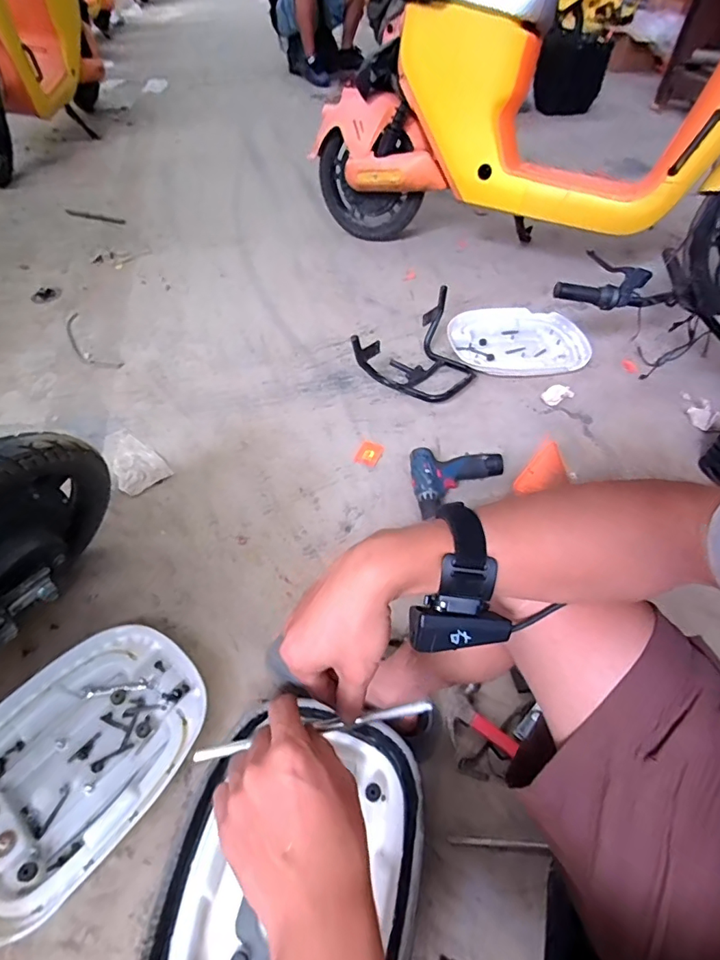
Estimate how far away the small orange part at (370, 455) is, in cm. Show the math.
Opposite edges: (357, 449), (381, 457)
Actual span parallel to the image plane ~ 5.5 cm
Apparent span = sqrt((381 - 357)**2 + (457 - 449)**2) = 25 px
Focal length ~ 480 px
Depth = focal length * actual span / apparent span = 480 * 5.5 / 25 = 105.6 cm
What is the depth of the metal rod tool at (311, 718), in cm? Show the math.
Opposite edges: (194, 753), (432, 704)
Actual span parallel to the image plane ~ 18.8 cm
Apparent span = sqrt((432 - 194)**2 + (753 - 704)**2) = 243 px
Depth = focal length * actual span / apparent span = 480 * 18.8 / 243 = 37.1 cm
